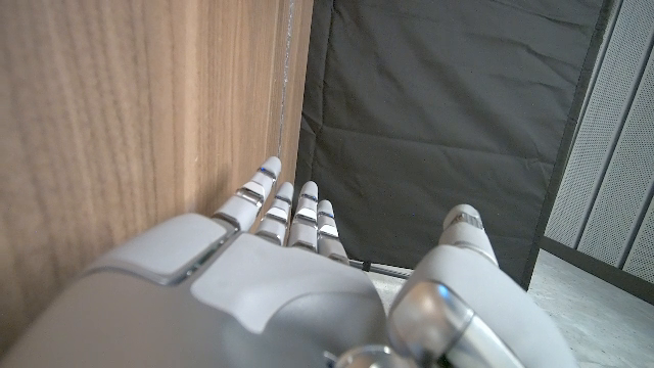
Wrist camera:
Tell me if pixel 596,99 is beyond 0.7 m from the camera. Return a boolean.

True

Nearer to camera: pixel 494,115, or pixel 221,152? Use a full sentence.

Depth-wise, of pixel 494,115 and pixel 221,152, the nearer is pixel 221,152.

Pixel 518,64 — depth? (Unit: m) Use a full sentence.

Pixel 518,64 has a depth from the camera of 0.648 m.

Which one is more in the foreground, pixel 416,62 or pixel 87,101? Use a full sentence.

Between pixel 416,62 and pixel 87,101, the one more in the foreground is pixel 87,101.

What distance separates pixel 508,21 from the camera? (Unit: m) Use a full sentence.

The distance between the lens and pixel 508,21 is 0.627 m.

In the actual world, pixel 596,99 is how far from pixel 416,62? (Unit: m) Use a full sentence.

A straight line from pixel 596,99 to pixel 416,62 would be 1.323 m long.

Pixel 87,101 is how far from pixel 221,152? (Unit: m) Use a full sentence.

Between pixel 221,152 and pixel 87,101, the distance is 0.105 m.

